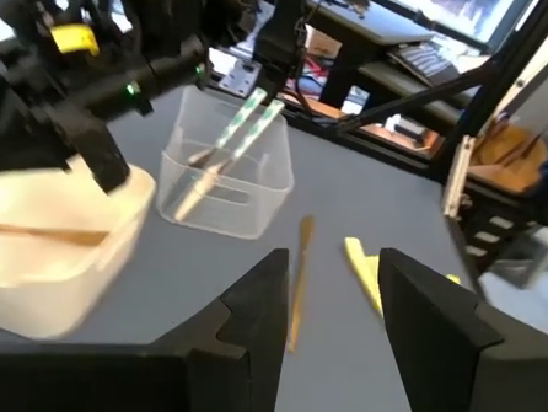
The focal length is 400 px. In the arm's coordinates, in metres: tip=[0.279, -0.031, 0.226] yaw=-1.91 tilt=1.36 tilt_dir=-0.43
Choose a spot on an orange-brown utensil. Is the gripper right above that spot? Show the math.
Orange-brown utensil: pixel (10, 225)
Going straight down, the gripper lands: below the picture
Offset right in the picture ≈ -0.188 m
Offset up in the picture ≈ 0.194 m
Picture right, in the arm's axes = (cos(yaw), sin(yaw)) = (cos(-1.91), sin(-1.91)) = (-0.333, -0.943)
Picture up, in the arm's axes = (-sin(yaw), cos(yaw)) = (0.943, -0.333)
Move = offset right × picture right + offset up × picture up = -0.188 × (-0.333, -0.943) + 0.194 × (0.943, -0.333) = (0.246, 0.113) m
New position = tip + move = (0.279, -0.031) + (0.246, 0.113) = (0.525, 0.082) m
Distance to move = √(0.246² + 0.113²) = 0.271 m
Lined up (within 0.02 m)? 0.271 ≥ 0.02, so no
